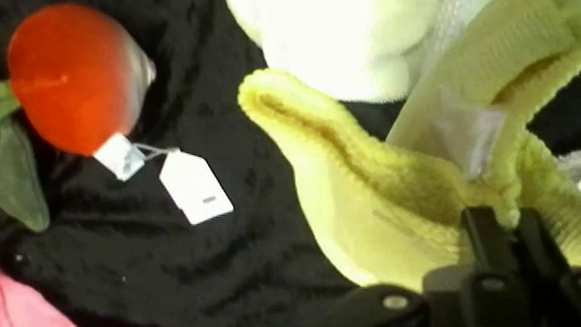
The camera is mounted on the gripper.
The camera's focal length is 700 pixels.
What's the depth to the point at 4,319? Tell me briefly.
Measured from the camera, the point at 4,319 is 21.0 inches away.
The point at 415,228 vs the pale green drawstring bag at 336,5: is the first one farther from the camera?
No
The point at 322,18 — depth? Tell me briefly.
The point at 322,18 lies at roughly 14.6 inches from the camera.
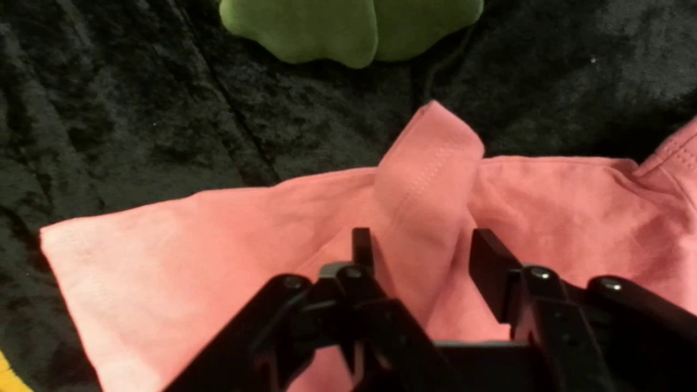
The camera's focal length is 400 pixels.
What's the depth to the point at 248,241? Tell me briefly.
Measured from the camera, the point at 248,241 is 7.3 inches away.
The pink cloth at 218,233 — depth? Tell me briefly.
The pink cloth at 218,233 lies at roughly 7.3 inches from the camera.
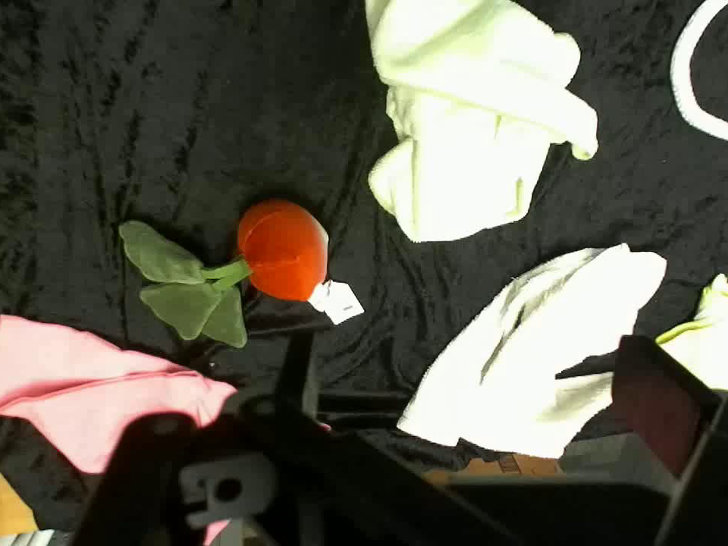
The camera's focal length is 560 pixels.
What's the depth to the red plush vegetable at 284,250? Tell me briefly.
Measured from the camera, the red plush vegetable at 284,250 is 17.1 inches away.
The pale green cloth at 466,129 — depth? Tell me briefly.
The pale green cloth at 466,129 lies at roughly 16.8 inches from the camera.
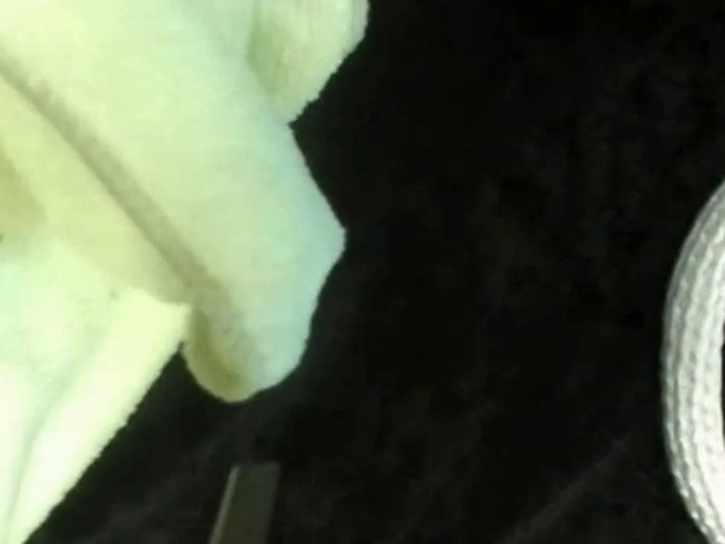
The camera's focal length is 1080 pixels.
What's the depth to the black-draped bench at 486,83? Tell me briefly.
Measured from the camera, the black-draped bench at 486,83 is 9.7 inches away.
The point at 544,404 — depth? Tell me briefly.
The point at 544,404 lies at roughly 10.2 inches from the camera.
